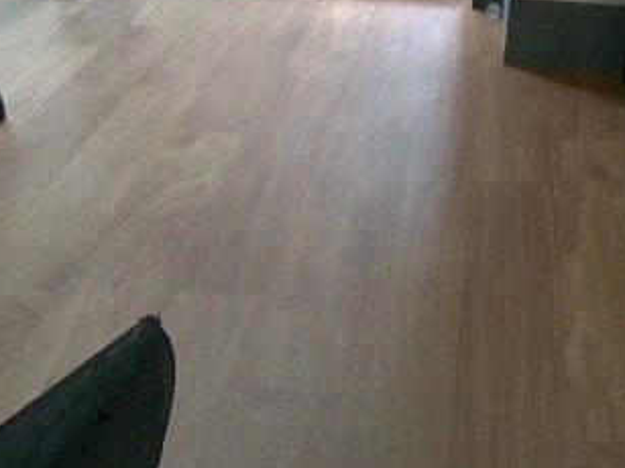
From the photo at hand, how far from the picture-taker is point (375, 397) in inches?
29.71

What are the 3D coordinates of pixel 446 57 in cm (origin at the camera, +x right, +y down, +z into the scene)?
(22.7, -29.7, 134.5)

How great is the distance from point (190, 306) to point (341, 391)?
8.14 inches

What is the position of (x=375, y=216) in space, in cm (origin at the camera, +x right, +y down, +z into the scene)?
(7.8, -2.1, 98.7)

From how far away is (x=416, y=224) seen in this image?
96.3 cm

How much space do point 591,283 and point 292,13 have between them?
934 mm

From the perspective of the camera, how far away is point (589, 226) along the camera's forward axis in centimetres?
92.3

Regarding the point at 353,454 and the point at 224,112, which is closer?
the point at 353,454

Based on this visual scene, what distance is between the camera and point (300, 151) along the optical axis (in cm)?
112.9

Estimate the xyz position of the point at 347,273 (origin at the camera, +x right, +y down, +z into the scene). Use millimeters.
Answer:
(40, 43, 903)

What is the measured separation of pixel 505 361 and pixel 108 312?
1.351ft

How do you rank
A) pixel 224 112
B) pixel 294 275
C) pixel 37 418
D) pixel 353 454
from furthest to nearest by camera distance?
1. pixel 224 112
2. pixel 294 275
3. pixel 353 454
4. pixel 37 418

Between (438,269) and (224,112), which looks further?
(224,112)

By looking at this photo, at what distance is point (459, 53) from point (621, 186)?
0.467 metres

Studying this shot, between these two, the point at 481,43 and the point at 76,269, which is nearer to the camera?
the point at 76,269

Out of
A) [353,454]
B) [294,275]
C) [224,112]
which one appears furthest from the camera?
[224,112]

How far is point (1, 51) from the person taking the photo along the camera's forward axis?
1521 mm

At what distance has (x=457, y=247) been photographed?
0.921 meters

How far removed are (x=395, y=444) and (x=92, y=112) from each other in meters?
0.791

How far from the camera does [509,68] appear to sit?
4.241ft

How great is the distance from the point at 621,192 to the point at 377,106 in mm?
403

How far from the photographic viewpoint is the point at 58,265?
963 mm

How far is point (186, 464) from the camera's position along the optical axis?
72.1cm
